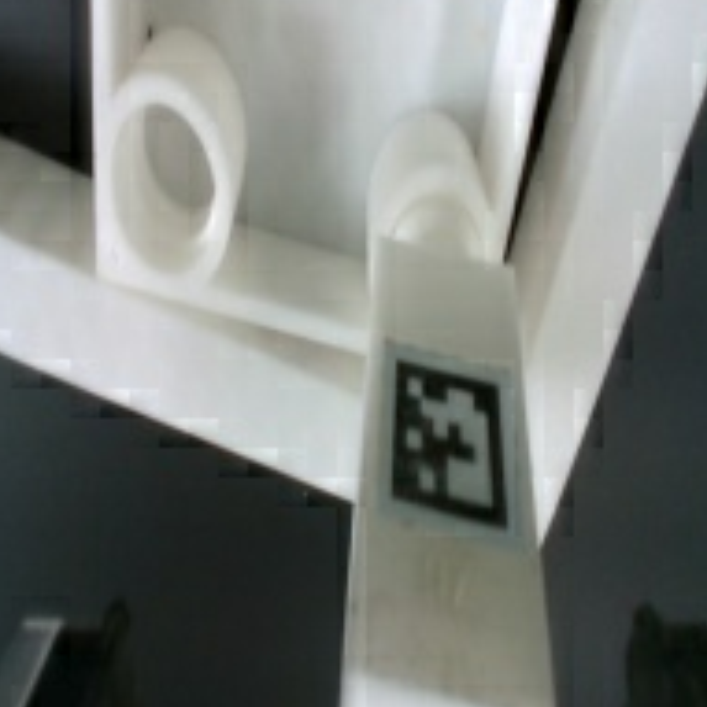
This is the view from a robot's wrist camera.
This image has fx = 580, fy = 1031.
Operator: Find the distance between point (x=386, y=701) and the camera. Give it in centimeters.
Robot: Maybe 9.6 centimeters.
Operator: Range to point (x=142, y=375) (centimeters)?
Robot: Somewhere near 17.4 centimeters.
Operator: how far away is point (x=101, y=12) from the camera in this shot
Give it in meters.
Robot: About 0.148 meters.
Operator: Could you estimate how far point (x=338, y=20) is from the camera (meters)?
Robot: I'd say 0.170 meters.
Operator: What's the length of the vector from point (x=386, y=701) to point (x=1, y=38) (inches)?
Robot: Estimated: 6.0 inches.
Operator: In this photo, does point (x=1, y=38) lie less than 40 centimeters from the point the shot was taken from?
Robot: yes
